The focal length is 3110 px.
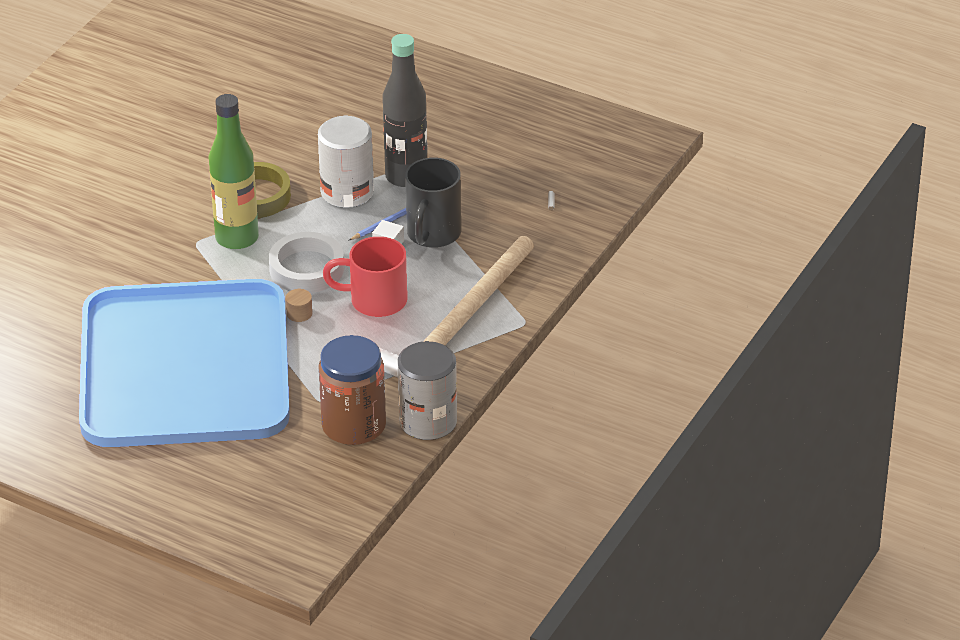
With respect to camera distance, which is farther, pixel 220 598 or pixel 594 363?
pixel 594 363

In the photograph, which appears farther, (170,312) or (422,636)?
(422,636)

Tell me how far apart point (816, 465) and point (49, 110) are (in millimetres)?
1211

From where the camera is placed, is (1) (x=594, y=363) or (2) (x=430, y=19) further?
(2) (x=430, y=19)

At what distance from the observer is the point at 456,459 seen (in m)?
4.94

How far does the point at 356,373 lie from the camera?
387.4cm

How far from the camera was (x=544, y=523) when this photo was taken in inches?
190.15

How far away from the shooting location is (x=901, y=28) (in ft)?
19.05

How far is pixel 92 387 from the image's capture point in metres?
4.03

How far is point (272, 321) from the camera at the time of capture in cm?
413.0

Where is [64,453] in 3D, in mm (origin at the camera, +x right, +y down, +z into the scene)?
(-527, 169, 3947)

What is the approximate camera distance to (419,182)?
425.7cm

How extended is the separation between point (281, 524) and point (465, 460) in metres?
1.11

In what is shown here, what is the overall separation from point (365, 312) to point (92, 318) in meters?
0.36

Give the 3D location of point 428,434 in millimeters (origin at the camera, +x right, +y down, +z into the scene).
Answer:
(-65, 145, 3949)

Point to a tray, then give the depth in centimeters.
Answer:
(183, 363), 406.8 centimeters

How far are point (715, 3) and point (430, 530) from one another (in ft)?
4.90

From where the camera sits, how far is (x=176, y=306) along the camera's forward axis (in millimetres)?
4154
